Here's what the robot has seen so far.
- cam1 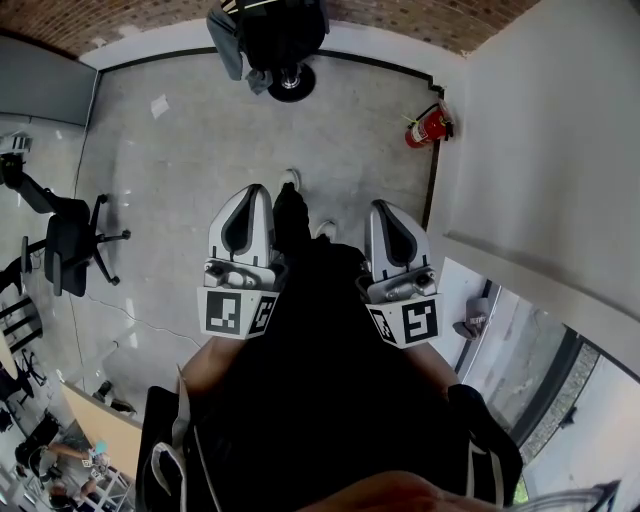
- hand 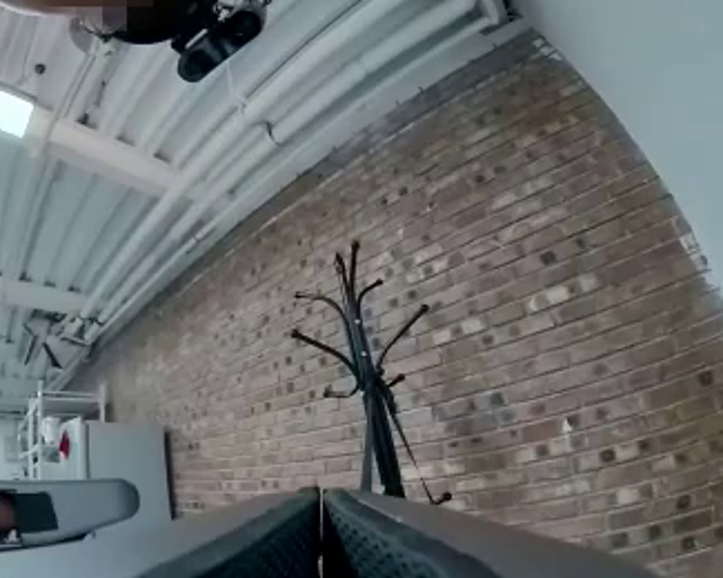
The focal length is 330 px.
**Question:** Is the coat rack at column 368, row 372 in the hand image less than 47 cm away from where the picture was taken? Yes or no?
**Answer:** no

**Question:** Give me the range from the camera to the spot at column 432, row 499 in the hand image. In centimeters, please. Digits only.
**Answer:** 94.8

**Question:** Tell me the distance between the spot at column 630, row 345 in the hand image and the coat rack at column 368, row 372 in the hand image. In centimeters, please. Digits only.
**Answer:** 72.1

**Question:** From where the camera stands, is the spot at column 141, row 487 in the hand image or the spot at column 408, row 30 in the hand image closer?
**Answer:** spot at column 408, row 30 in the hand image

